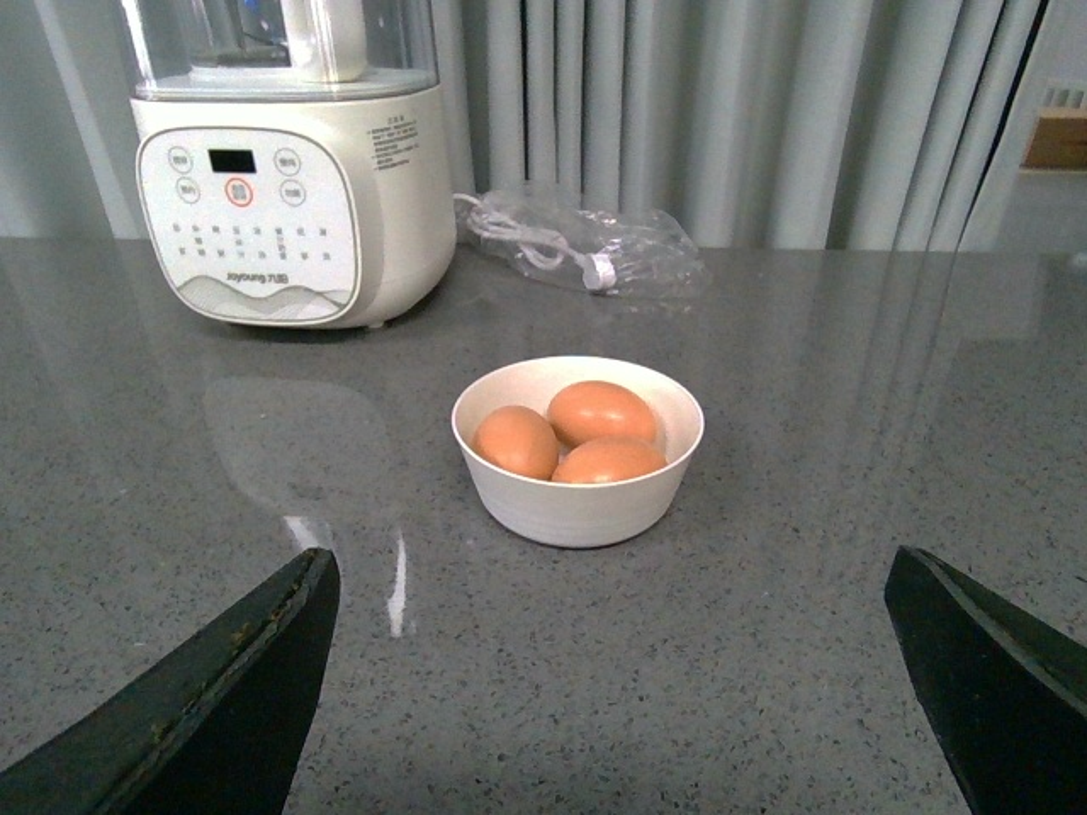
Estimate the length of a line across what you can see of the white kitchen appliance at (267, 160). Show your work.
True span ≈ 20.7 cm
Opposite edges: (139, 173), (443, 144)
Apparent span = √((443 − 139)² + (173 − 144)²) = 305 px
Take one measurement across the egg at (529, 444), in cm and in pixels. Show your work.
True span ≈ 4.2 cm
Opposite edges: (482, 422), (558, 459)
Apparent span = √((558 − 482)² + (459 − 422)²) = 85 px
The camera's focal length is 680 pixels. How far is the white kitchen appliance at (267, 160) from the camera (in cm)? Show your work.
Depth = focal length × true span ÷ apparent span = 680 × 20.7 ÷ 305 = 46.2 cm
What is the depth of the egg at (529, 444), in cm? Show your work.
Depth = focal length × true span ÷ apparent span = 680 × 4.2 ÷ 85 = 33.6 cm
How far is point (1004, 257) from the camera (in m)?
0.677
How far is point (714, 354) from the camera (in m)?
0.488
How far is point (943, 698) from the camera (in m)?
0.088
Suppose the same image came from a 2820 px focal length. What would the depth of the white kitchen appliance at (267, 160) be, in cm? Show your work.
Depth = focal length × true span ÷ apparent span = 2820 × 20.7 ÷ 305 = 191.4 cm
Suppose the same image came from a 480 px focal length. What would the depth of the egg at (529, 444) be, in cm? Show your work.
Depth = focal length × true span ÷ apparent span = 480 × 4.2 ÷ 85 = 23.7 cm
